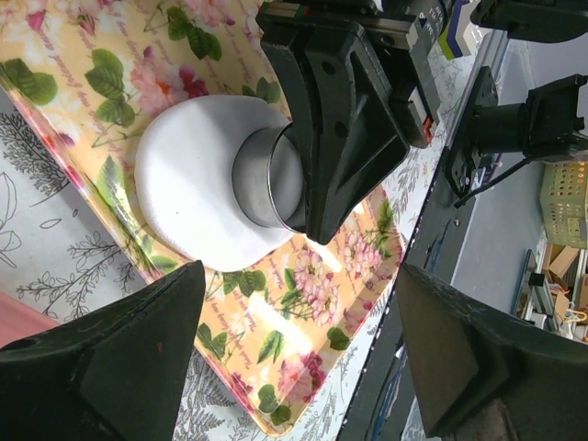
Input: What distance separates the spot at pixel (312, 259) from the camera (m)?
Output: Roughly 0.310 m from the viewpoint.
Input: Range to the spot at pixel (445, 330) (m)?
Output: Looks like 0.097 m.
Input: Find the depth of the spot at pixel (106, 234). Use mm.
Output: 203 mm, roughly.
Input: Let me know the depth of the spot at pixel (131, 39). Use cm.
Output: About 20.3 cm from the camera.
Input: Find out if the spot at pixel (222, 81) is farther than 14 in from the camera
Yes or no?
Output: No.
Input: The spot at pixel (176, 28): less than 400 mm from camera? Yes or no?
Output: Yes.
